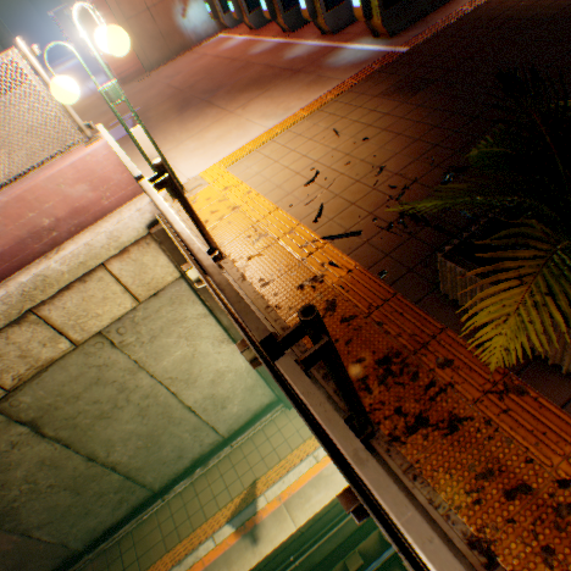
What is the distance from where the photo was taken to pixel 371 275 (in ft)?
10.8

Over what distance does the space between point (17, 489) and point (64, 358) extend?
10.0ft

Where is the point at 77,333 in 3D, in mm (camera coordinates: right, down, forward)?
(-3338, 789, 6397)

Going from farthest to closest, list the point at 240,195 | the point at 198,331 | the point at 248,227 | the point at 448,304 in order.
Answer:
1. the point at 198,331
2. the point at 240,195
3. the point at 248,227
4. the point at 448,304

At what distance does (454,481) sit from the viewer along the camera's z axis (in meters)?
2.05

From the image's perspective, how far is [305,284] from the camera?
3.51 meters

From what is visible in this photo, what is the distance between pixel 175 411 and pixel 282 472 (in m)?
2.80

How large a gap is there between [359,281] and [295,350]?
0.81m

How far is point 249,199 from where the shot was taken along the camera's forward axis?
491 cm

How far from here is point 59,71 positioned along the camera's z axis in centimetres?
2040

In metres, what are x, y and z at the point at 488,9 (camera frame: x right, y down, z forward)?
(3.29, -4.45, 6.33)

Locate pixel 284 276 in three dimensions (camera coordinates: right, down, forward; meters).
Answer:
(0.00, -0.08, 3.69)

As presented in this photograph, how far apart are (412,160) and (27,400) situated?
693cm

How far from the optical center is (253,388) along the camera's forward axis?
9218 millimetres

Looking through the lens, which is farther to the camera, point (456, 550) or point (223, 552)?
point (223, 552)

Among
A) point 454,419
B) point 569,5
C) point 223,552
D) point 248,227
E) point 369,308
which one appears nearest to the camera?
point 454,419

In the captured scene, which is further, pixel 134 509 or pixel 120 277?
pixel 134 509

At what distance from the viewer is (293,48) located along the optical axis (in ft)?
28.6

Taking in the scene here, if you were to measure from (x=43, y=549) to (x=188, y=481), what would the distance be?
315 centimetres

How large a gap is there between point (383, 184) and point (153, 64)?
11104mm

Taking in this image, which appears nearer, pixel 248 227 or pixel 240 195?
pixel 248 227

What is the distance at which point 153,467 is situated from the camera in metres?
8.83

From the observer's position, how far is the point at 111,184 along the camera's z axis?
5.79 m
